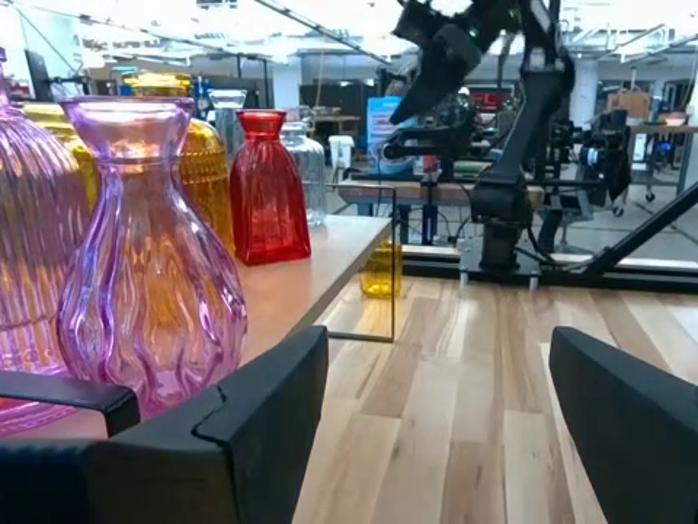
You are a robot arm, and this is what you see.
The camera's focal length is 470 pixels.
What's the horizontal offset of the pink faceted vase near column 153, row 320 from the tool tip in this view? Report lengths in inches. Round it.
4 in to the left, roughly.
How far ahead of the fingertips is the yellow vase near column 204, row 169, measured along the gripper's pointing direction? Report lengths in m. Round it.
Approx. 0.17 m.
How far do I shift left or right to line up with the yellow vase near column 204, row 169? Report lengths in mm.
About 124 mm to the left.
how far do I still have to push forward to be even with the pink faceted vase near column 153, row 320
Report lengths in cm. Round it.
4 cm or so.
